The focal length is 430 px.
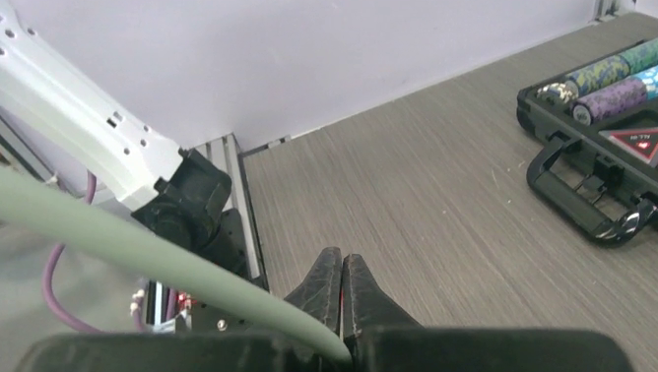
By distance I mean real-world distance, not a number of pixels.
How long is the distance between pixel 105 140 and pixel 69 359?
0.373 meters

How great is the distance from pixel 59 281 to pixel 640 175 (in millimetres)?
695

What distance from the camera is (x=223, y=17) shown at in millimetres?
649

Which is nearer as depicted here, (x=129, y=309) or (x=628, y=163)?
(x=628, y=163)

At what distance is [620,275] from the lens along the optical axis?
36.9cm

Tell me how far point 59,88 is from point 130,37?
32.9cm

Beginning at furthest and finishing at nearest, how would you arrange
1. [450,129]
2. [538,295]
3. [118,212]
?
[118,212]
[450,129]
[538,295]

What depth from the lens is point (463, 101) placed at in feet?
2.117

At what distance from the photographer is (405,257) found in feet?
1.486

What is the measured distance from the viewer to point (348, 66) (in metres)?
0.741

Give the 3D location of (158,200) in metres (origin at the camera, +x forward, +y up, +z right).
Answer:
(0.388, -0.013, -0.152)

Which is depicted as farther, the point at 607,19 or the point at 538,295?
the point at 607,19

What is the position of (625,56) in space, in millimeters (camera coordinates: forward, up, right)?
(507, 158, 361)

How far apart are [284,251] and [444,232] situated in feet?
0.620

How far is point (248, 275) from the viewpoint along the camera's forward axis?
48.8cm

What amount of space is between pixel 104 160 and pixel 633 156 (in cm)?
49.1

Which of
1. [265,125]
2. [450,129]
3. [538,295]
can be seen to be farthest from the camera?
[265,125]

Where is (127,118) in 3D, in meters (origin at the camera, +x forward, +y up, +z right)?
(0.385, 0.059, -0.176)

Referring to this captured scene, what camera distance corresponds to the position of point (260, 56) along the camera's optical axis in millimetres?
696

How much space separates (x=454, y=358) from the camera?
3.2cm

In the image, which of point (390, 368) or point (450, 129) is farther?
point (450, 129)

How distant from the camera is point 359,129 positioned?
664 millimetres

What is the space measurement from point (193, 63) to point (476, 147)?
442 millimetres
